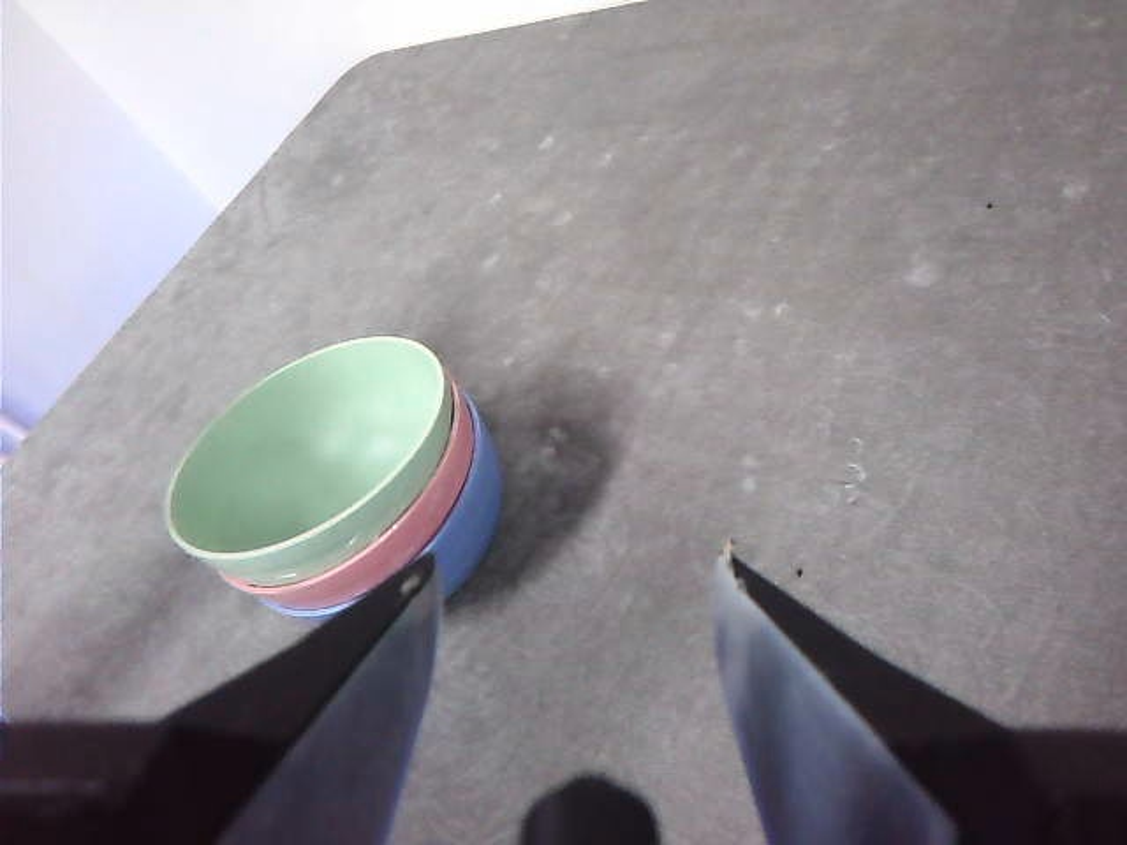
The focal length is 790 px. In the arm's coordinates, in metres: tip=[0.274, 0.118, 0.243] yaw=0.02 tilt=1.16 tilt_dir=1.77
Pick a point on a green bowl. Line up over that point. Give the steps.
Green bowl: at (309, 449)
Spot straight below the gripper: below the picture
Gap right in the picture ≈ -0.240 m
Gap up in the picture ≈ 0.238 m
Picture right, in the arm's axes = (cos(yaw), sin(yaw)) = (cos(0.02), sin(0.02)) = (1.000, 0.020)
Picture up, in the arm's axes = (-sin(yaw), cos(yaw)) = (-0.020, 1.000)
Move = gap right × picture right + gap up × picture up = -0.240 × (1.000, 0.020) + 0.238 × (-0.020, 1.000) = (-0.245, 0.233) m
Goal = tip + move = (0.274, 0.118) + (-0.245, 0.233) = (0.029, 0.351) m
Length of the move = √((-0.245)² + 0.233²) = 0.338 m
Lined up to begin with (within 0.02 m)? 0.338 ≥ 0.02, so no
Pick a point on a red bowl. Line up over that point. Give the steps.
Red bowl: at (414, 530)
Spot straight below the gripper: below the picture
Gap right in the picture ≈ -0.138 m
Gap up in the picture ≈ 0.139 m
Picture right, in the arm's axes = (cos(yaw), sin(yaw)) = (cos(0.02), sin(0.02)) = (1.000, 0.020)
Picture up, in the arm's axes = (-sin(yaw), cos(yaw)) = (-0.020, 1.000)
Move = gap right × picture right + gap up × picture up = -0.138 × (1.000, 0.020) + 0.139 × (-0.020, 1.000) = (-0.141, 0.136) m
Goal = tip + move = (0.274, 0.118) + (-0.141, 0.136) = (0.133, 0.254) m
Length of the move = √((-0.141)² + 0.136²) = 0.196 m
Lined up to begin with (within 0.02 m)? 0.196 ≥ 0.02, so no
